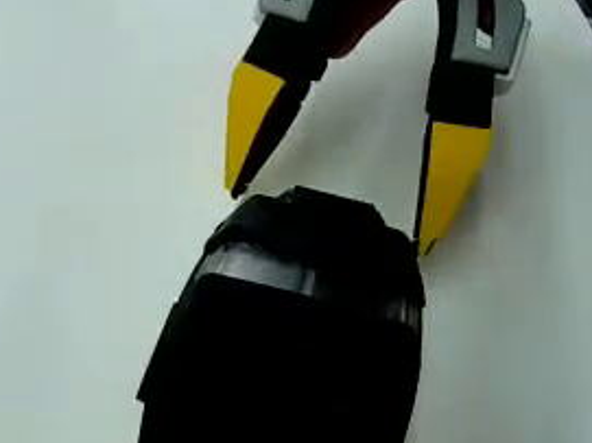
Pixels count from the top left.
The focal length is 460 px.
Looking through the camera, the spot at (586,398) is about 6.3 inches away.
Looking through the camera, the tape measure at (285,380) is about 2.6 inches away.
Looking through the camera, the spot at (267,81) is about 6.8 inches away.
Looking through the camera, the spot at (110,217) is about 7.3 inches away.
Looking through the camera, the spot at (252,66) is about 6.9 inches away.
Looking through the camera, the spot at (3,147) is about 8.1 inches away.
